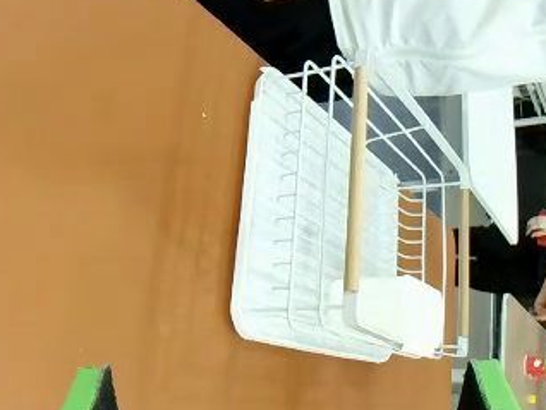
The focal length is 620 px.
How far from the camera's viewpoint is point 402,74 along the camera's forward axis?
884mm

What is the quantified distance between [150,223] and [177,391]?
157 millimetres

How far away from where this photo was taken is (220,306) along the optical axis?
2.046 ft

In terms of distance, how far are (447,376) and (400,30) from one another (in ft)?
2.501

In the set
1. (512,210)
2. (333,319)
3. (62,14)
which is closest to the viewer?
(62,14)

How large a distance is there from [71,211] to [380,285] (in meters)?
0.346

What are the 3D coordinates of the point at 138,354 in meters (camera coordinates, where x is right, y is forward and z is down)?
(-0.116, 0.518, 0.128)

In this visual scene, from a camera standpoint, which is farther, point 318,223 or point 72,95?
point 318,223

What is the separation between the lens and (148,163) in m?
0.554

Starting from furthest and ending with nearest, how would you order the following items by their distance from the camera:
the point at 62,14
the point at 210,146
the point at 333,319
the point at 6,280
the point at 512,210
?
the point at 512,210, the point at 333,319, the point at 210,146, the point at 62,14, the point at 6,280

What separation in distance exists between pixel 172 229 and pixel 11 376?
21.5 centimetres

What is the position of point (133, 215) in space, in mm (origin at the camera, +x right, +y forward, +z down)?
(-121, 531, 9)

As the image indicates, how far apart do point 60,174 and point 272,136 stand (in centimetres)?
31.6

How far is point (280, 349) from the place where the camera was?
2.334 ft

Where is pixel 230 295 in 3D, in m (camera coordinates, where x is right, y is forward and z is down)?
(-0.043, 0.636, 0.094)

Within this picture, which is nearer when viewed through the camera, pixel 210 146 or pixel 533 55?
pixel 210 146

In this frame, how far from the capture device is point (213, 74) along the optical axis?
65.0cm

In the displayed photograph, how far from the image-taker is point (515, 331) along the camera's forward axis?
7.201 ft

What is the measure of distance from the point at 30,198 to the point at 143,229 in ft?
0.404

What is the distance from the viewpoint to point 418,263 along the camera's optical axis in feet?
3.656

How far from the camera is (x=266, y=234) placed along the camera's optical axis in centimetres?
70.7

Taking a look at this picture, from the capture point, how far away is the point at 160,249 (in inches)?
21.94
